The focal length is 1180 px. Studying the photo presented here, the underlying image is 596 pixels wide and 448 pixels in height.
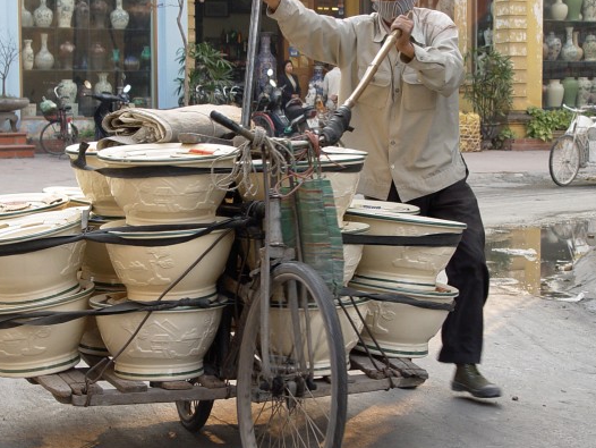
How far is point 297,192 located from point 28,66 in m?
17.7

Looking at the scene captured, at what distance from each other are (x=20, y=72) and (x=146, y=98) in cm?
253

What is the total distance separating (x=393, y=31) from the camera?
4.66 m

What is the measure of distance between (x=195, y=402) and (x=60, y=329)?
83 cm

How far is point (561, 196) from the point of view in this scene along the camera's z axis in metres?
15.0

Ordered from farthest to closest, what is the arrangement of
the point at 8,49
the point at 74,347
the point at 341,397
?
1. the point at 8,49
2. the point at 74,347
3. the point at 341,397

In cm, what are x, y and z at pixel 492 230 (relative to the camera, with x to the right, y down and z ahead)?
(193, 7, 1174)

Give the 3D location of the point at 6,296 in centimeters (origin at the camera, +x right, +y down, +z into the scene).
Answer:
(-109, 27, 439)

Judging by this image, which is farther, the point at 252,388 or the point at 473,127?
the point at 473,127

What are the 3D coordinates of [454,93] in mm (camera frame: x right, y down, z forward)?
(691, -574, 5208)

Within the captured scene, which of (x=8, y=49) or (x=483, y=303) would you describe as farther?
(x=8, y=49)

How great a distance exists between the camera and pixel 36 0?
21037 millimetres

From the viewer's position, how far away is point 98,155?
4.38 meters

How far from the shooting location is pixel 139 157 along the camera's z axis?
4.24 metres

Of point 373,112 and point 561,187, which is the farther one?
point 561,187

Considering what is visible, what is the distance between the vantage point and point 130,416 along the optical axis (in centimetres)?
534

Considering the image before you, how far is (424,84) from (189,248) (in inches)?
54.2

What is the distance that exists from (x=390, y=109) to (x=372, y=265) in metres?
0.87

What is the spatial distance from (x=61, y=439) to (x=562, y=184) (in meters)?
12.3

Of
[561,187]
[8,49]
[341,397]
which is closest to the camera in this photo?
[341,397]

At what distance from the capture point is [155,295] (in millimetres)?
4383

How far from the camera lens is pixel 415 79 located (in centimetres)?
517

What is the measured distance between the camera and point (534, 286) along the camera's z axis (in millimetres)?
8816
